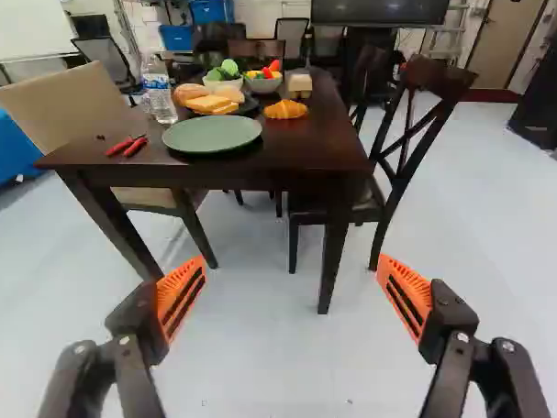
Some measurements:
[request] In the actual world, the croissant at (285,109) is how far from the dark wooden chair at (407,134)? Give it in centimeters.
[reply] 46.3 cm
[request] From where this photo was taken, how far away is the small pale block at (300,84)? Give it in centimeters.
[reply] 84.9 cm
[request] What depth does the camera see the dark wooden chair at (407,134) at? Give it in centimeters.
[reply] 78.5 cm
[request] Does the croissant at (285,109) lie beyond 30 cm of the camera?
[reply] Yes
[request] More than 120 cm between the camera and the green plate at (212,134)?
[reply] No
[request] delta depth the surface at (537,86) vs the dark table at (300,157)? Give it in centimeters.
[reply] 145.9 cm
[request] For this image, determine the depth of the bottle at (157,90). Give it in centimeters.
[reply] 62.4 cm
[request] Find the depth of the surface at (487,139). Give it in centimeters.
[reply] 218.5 cm
